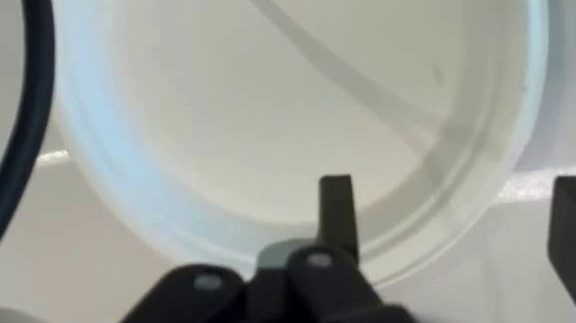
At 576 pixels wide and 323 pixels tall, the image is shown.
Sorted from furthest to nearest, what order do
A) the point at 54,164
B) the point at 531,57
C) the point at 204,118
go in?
the point at 54,164
the point at 204,118
the point at 531,57

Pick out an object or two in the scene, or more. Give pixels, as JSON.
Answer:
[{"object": "black cable", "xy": [30, 103]}]

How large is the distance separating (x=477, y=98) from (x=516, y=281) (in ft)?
0.253

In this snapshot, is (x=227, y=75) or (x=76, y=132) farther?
(x=76, y=132)

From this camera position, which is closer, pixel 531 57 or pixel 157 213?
pixel 531 57

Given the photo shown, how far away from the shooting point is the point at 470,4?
0.903 feet

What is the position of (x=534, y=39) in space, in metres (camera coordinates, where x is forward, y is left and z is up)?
(0.268, -0.092, 0.046)

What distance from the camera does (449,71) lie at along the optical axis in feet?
0.934

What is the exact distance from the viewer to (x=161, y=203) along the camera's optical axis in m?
0.358

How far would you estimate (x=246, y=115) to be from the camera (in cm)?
32.8

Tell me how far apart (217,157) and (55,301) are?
0.448 ft

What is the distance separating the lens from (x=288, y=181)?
1.071 feet

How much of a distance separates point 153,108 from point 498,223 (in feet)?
0.545

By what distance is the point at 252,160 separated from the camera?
0.332 meters

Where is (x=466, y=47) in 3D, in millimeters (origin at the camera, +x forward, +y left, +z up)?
(280, -69, 44)

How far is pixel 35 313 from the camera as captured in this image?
41.1 centimetres

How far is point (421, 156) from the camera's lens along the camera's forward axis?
11.71 inches

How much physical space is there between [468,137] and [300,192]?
0.079 metres
